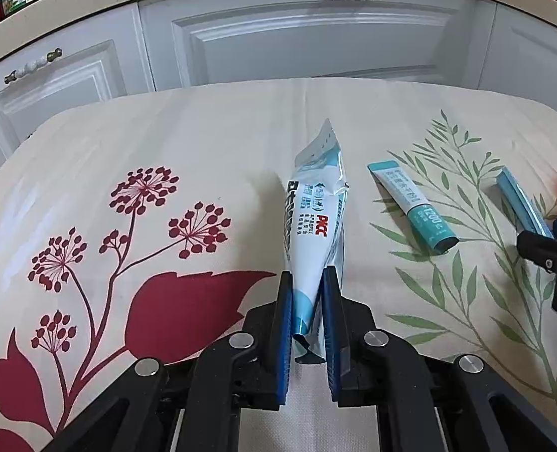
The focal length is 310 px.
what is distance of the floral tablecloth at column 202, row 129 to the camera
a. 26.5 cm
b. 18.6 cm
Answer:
a
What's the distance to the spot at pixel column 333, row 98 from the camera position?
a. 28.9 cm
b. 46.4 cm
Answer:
a
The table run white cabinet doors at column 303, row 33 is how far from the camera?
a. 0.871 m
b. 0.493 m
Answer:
b
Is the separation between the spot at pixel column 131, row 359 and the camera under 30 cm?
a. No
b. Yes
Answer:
b
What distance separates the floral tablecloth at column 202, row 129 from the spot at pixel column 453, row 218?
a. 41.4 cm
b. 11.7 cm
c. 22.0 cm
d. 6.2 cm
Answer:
c
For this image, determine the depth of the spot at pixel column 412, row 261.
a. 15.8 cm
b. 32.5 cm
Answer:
a
